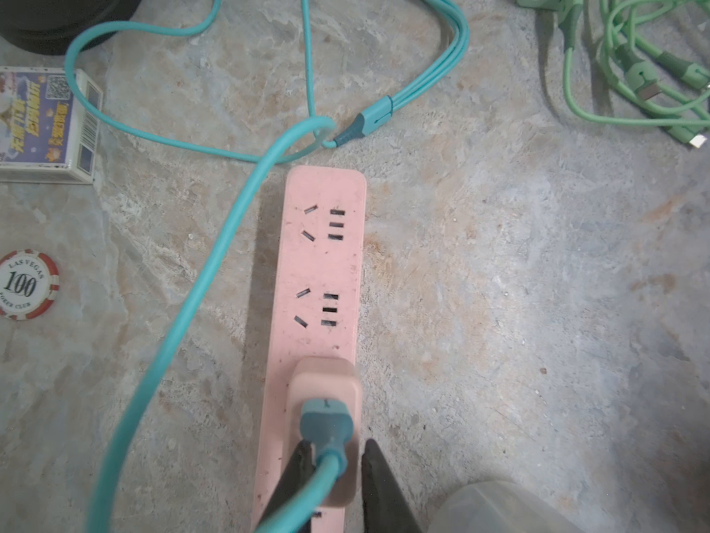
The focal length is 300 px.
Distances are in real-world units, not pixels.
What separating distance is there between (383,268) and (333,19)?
0.515 ft

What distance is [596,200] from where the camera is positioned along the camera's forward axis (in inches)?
7.71

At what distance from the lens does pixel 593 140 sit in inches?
7.97

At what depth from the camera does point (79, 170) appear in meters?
0.166

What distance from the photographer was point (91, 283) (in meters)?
0.161

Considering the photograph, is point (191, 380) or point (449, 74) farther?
point (449, 74)

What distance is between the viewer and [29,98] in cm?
16.4

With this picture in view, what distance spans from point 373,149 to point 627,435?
0.700ft

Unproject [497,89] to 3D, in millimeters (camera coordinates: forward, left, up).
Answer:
(203, -91, 106)

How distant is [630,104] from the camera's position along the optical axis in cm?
20.8

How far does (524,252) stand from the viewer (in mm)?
186

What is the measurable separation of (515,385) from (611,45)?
0.691ft

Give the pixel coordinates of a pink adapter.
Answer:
(325, 383)

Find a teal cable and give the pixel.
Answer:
(202, 286)

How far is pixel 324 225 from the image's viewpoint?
14.8 centimetres

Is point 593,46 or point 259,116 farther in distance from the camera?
point 593,46

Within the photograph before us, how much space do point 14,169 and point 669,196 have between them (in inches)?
15.46

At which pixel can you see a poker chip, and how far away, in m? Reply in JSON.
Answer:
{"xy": [23, 284], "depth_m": 0.157}

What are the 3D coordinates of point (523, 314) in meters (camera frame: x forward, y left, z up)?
(0.180, -0.099, -0.027)

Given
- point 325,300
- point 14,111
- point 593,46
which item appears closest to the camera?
point 325,300

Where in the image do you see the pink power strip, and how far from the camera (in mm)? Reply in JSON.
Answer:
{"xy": [321, 257], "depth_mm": 145}
